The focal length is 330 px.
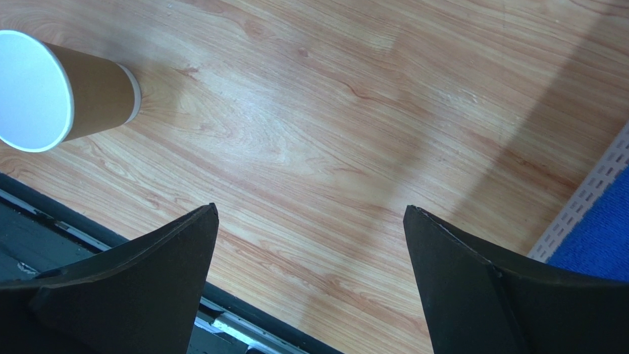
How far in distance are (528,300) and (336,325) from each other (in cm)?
30.8

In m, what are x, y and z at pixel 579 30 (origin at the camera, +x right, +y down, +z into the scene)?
(0.198, -0.109, 0.242)

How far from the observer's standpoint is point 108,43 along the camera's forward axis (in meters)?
0.32

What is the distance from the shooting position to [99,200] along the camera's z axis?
36.2 centimetres

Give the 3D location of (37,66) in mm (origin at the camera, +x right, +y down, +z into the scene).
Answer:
(-199, -80, 230)

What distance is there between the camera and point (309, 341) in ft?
1.19

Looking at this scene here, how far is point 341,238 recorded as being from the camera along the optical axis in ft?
1.04

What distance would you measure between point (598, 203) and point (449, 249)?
12.3 centimetres

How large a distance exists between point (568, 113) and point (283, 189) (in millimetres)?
246

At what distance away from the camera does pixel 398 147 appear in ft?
0.94

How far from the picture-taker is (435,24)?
0.849ft

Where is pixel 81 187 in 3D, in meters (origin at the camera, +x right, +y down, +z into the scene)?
(-0.264, 0.012, 0.362)

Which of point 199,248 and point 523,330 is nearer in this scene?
point 523,330

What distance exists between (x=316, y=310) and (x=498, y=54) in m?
0.29

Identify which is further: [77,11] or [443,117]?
[77,11]

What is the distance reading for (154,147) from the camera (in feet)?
1.09

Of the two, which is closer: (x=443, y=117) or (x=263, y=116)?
(x=443, y=117)

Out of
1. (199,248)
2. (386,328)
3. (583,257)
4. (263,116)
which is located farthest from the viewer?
(386,328)

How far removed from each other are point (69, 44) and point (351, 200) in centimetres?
32.3

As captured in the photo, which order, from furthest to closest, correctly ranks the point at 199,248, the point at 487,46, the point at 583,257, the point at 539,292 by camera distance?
the point at 487,46 → the point at 583,257 → the point at 199,248 → the point at 539,292

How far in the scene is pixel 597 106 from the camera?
9.89 inches

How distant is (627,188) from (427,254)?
11.9cm

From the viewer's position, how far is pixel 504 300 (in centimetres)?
7.3
